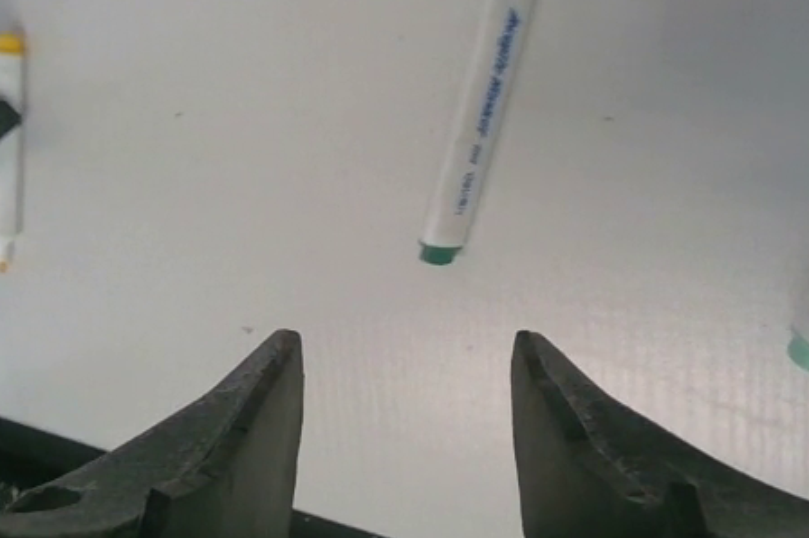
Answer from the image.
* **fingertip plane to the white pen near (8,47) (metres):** 0.195
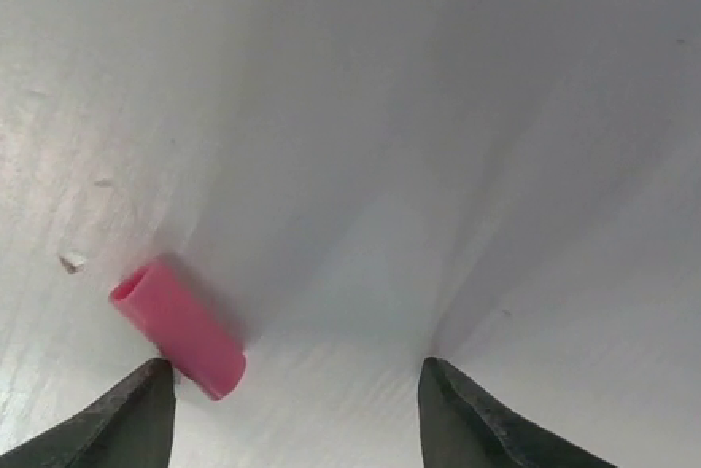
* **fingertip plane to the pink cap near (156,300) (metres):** 0.006
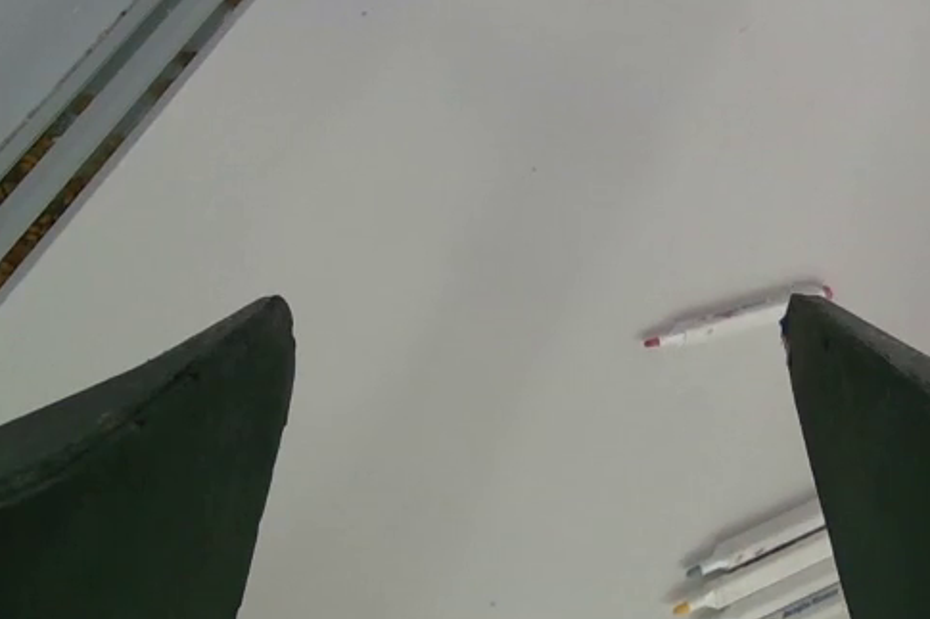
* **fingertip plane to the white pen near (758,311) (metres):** 0.157
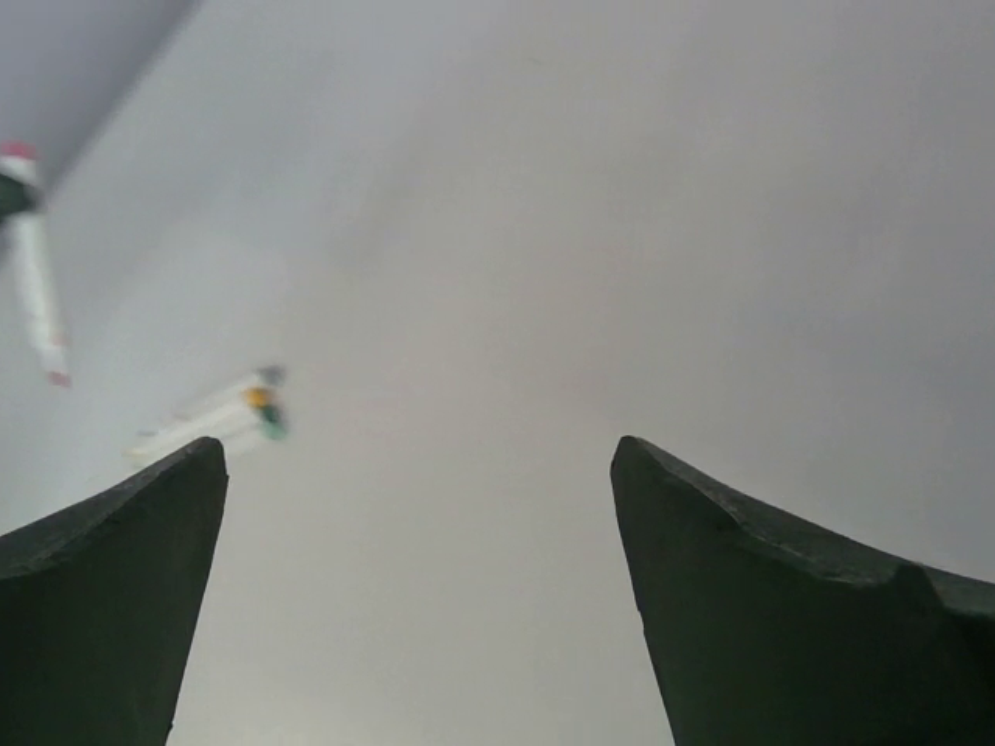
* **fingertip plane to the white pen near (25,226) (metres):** 0.173
